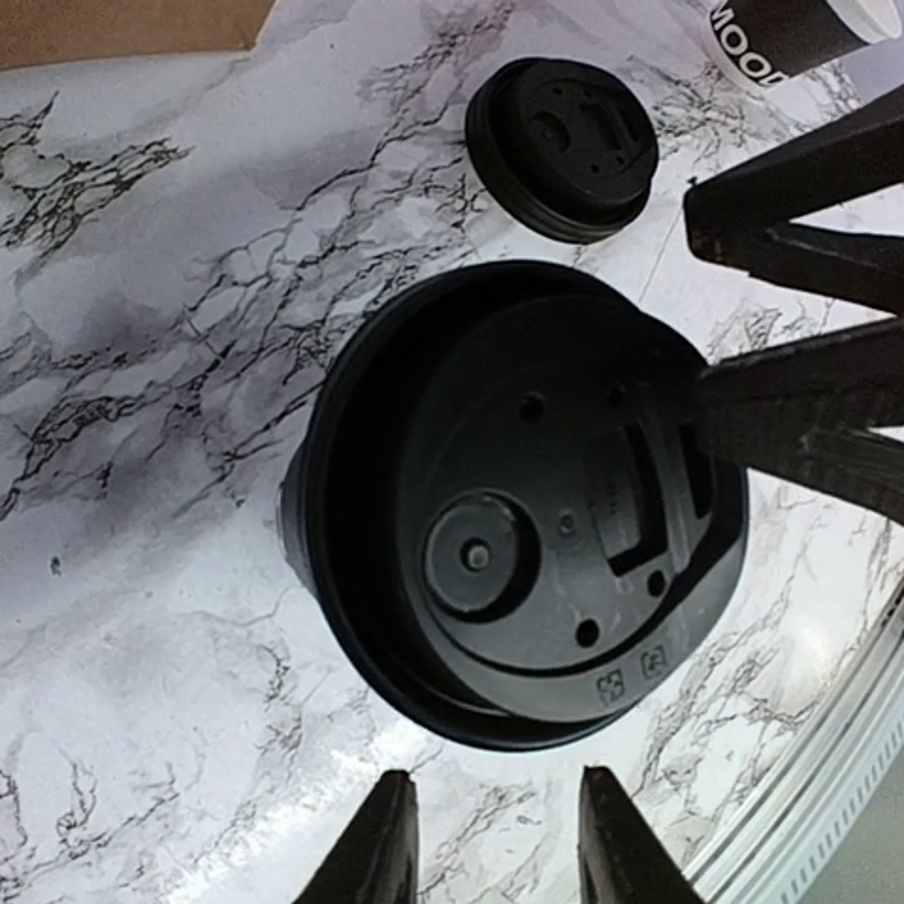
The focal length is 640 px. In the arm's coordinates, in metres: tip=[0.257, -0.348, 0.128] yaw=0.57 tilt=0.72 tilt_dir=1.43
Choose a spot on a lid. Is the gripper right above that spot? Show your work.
Lid: at (562, 140)
Going straight down, the gripper lands at: (319, 658)
Error right in the image: about 0.088 m
Error up in the image: about 0.198 m
Image right, in the arm's axes = (cos(yaw), sin(yaw)) = (cos(0.57), sin(0.57)) = (0.842, 0.540)
Image up, in the arm's axes = (-sin(yaw), cos(yaw)) = (-0.540, 0.842)
Move = error right * image right + error up * image up = 0.088 * (0.842, 0.540) + 0.198 * (-0.540, 0.842) = (-0.033, 0.214) m
Target = tip + move = (0.257, -0.348) + (-0.033, 0.214) = (0.224, -0.134) m
Distance to move = sqrt((-0.033)^2 + 0.214^2) = 0.217 m
Lined up (within 0.02 m)? 0.217 >= 0.02, so no
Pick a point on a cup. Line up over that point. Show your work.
Cup: at (763, 42)
Going straight down, the gripper lands at: (319, 658)
Error right in the image: about 0.231 m
Error up in the image: about 0.321 m
Image right, in the arm's axes = (cos(yaw), sin(yaw)) = (cos(0.57), sin(0.57)) = (0.842, 0.540)
Image up, in the arm's axes = (-sin(yaw), cos(yaw)) = (-0.540, 0.842)
Move = error right * image right + error up * image up = 0.231 * (0.842, 0.540) + 0.321 * (-0.540, 0.842) = (0.021, 0.395) m
Target = tip + move = (0.257, -0.348) + (0.021, 0.395) = (0.278, 0.047) m
Distance to move = sqrt(0.021^2 + 0.395^2) = 0.396 m
Lined up before the move (within 0.02 m)? 0.396 >= 0.02, so no
